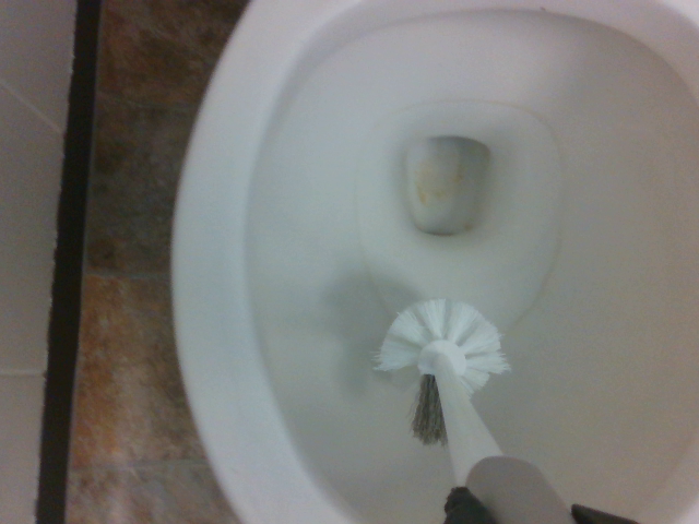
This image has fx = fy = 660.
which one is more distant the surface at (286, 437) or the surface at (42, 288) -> The surface at (42, 288)
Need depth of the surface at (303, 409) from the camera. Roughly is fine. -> 387mm
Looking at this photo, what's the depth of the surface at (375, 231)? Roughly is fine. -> 520mm
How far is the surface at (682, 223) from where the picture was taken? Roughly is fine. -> 418mm
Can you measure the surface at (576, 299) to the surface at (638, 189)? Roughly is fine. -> 87mm
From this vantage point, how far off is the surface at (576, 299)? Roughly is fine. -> 476mm
